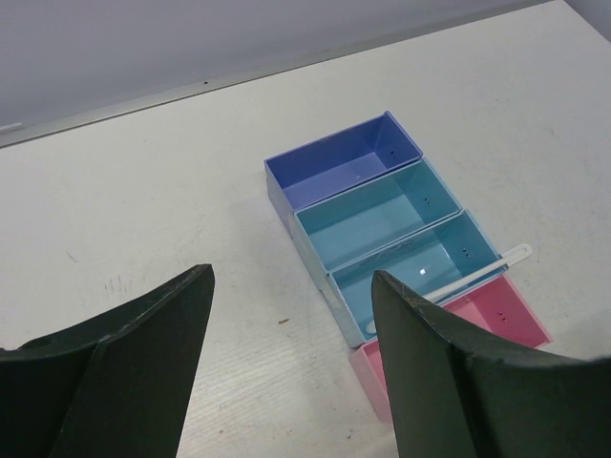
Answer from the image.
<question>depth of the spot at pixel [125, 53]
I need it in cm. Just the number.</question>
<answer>49.7</answer>
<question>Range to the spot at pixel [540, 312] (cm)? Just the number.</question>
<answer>43.2</answer>
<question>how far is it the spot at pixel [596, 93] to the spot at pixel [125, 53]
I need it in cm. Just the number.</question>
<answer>71.2</answer>
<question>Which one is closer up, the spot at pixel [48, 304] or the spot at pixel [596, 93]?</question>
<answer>spot at pixel [48, 304]</answer>
